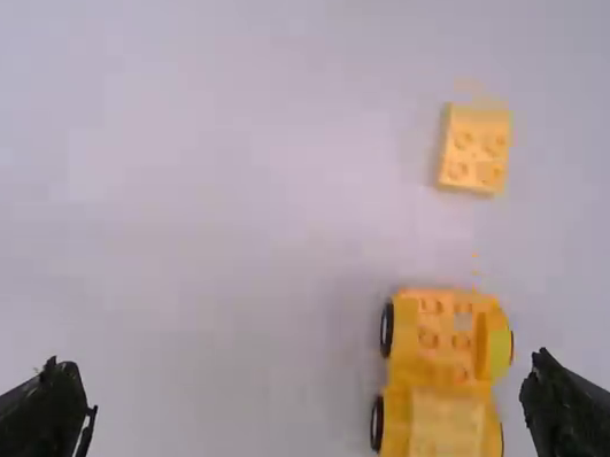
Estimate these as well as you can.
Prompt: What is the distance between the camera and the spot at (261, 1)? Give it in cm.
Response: approx. 25.5 cm

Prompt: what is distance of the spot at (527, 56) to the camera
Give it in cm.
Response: approx. 24.6 cm

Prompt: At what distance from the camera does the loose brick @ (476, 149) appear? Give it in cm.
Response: approx. 22.7 cm

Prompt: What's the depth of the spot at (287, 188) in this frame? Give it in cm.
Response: approx. 25.0 cm

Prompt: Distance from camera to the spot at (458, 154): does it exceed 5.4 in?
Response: yes

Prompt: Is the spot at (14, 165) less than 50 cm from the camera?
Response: yes

